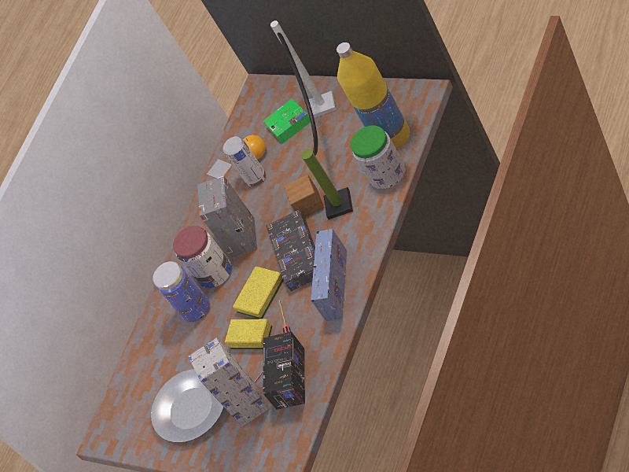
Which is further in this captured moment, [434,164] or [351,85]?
[434,164]

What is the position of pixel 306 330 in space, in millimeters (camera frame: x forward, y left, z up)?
(3051, 18, -201)

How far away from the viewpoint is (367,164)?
3.117 meters

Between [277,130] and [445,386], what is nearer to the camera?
[445,386]

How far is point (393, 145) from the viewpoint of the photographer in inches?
123.52

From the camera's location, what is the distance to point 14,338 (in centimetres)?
314.8

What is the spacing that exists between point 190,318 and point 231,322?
0.115 meters

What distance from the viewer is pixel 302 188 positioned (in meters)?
3.202

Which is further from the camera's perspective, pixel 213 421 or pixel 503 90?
pixel 503 90

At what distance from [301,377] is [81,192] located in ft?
2.413

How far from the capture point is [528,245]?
2.946 metres

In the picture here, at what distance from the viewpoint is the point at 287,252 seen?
10.307 ft

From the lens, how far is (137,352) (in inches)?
125.87

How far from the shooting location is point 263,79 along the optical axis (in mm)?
3541

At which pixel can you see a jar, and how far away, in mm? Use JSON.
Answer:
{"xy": [202, 256], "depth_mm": 3128}

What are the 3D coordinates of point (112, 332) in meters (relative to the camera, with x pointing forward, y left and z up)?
(3.451, 0.490, -0.233)

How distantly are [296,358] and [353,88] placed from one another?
0.598 metres

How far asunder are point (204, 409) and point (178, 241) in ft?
1.255
